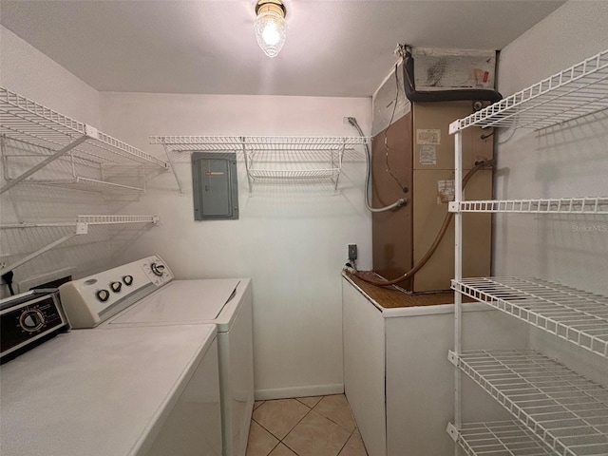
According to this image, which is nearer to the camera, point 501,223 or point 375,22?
point 375,22

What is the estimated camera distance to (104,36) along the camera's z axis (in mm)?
1164

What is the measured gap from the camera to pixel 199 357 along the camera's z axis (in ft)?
2.56

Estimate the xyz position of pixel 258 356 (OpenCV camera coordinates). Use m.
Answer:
(-0.36, 1.02, 1.80)

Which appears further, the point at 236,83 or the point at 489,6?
the point at 236,83

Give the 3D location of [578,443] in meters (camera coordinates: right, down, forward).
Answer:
(1.07, 0.84, 0.88)

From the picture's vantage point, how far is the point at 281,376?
182cm

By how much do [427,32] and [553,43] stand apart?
553mm

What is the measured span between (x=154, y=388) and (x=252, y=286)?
1170mm

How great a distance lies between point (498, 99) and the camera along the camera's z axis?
1.25 metres

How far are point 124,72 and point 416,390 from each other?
2.51 meters

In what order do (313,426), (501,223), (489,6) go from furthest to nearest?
(313,426) → (501,223) → (489,6)

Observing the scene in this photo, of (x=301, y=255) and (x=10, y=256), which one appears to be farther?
(x=301, y=255)

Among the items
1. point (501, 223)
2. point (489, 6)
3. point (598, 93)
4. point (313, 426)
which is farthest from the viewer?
point (313, 426)

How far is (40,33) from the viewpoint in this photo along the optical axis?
3.70ft

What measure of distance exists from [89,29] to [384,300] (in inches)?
79.5

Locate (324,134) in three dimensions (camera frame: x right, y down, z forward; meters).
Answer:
(0.16, -0.74, 1.80)

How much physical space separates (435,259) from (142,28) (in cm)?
196

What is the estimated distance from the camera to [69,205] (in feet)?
4.67

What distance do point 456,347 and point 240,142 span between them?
1693 millimetres

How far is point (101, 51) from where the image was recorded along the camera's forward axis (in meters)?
1.27

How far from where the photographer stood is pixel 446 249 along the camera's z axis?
1313 millimetres

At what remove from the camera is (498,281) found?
114cm
